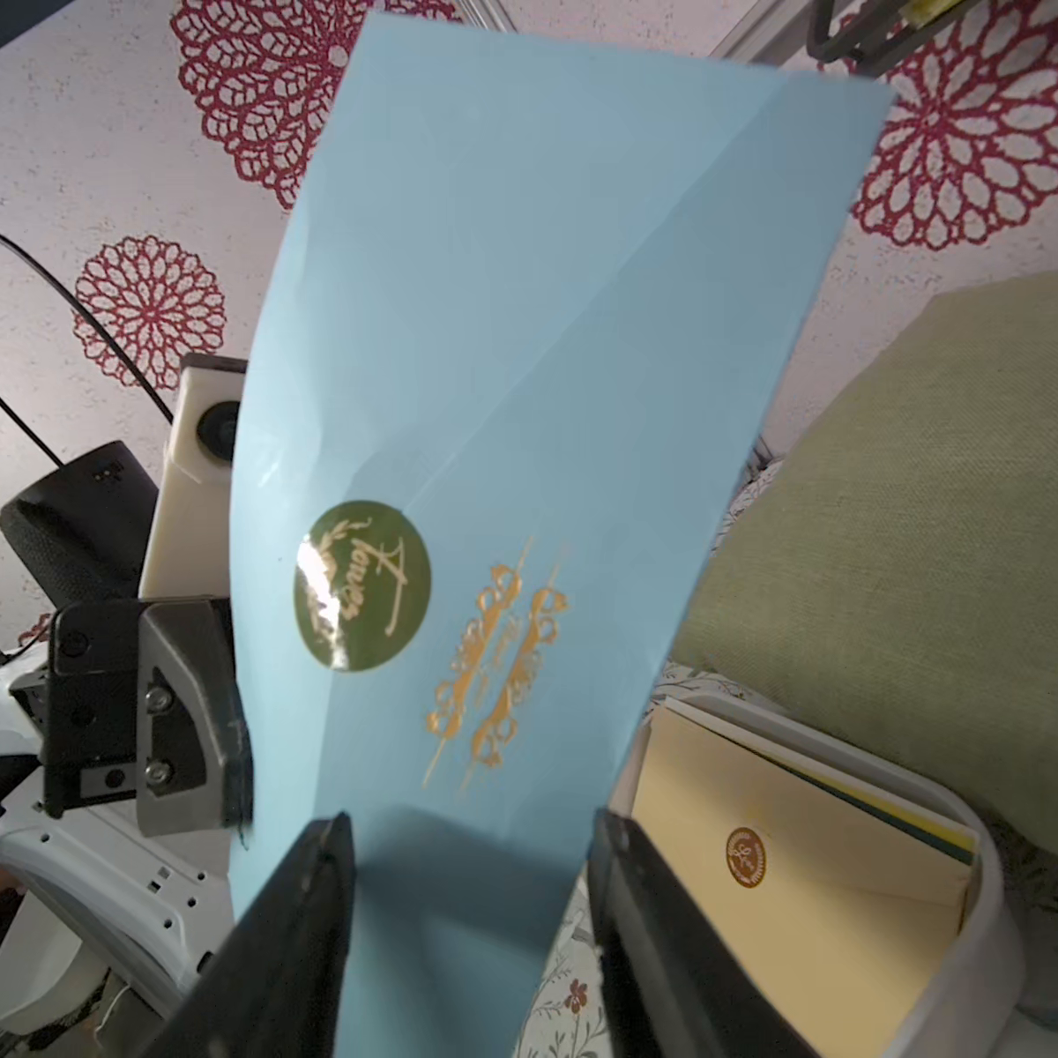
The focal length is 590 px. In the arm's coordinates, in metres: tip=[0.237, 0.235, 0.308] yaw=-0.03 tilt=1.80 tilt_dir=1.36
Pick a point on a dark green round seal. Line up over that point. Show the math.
Dark green round seal: at (363, 587)
Where the gripper would land: (472, 856)
Gap right in the picture ≈ 0.005 m, ignoring height (the point only appears left of the landing spot because of the viewpoint)
Gap up in the picture ≈ 0.019 m
Picture right, in the arm's axes = (cos(yaw), sin(yaw)) = (cos(-0.03), sin(-0.03)) = (1.000, -0.030)
Picture up, in the arm's axes = (-sin(yaw), cos(yaw)) = (0.030, 1.000)
Move = gap right × picture right + gap up × picture up = 0.005 × (1.000, -0.030) + 0.019 × (0.030, 1.000) = (0.006, 0.019) m
New position = tip + move = (0.237, 0.235) + (0.006, 0.019) = (0.243, 0.254) m
Distance to move = √(0.006² + 0.019²) = 0.01992 m
Already lined up (within 0.02 m)? 0.01992 < 0.02, so yes
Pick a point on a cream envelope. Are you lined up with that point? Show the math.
Cream envelope: at (794, 879)
Where the gripper would land: (472, 856)
Gap right in the picture ≈ 0.037 m
Gap up in the picture ≈ 0.201 m, ignoring height (the point only appears below the landing spot because of the viewpoint)
Picture right, in the arm's axes = (cos(yaw), sin(yaw)) = (cos(-0.03), sin(-0.03)) = (1.000, -0.030)
Picture up, in the arm's axes = (-sin(yaw), cos(yaw)) = (0.030, 1.000)
Move = gap right × picture right + gap up × picture up = 0.037 × (1.000, -0.030) + 0.201 × (0.030, 1.000) = (0.043, 0.200) m
New position = tip + move = (0.237, 0.235) + (0.043, 0.200) = (0.280, 0.435) m
Distance to move = √(0.043² + 0.200²) = 0.205 m
Lined up (within 0.02 m)? 0.205 ≥ 0.02, so no
